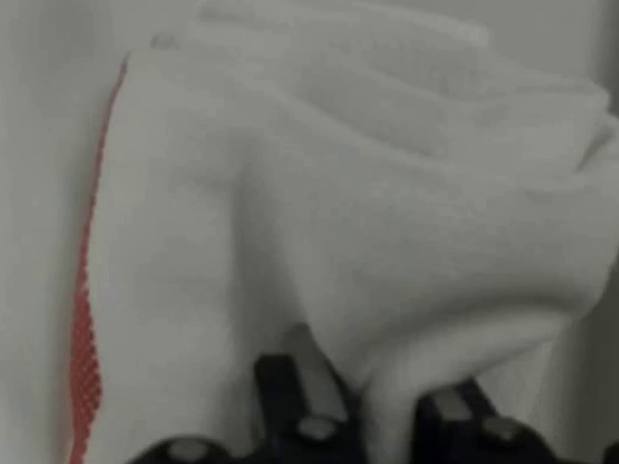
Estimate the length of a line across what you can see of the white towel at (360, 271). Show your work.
True size ≈ 9.4 cm
Edges: (86, 235), (594, 302)
Size in pixels = √((594 - 86)² + (302 - 235)²) = 512 px
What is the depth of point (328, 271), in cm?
15.1
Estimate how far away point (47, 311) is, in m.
0.199
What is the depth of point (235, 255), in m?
0.164
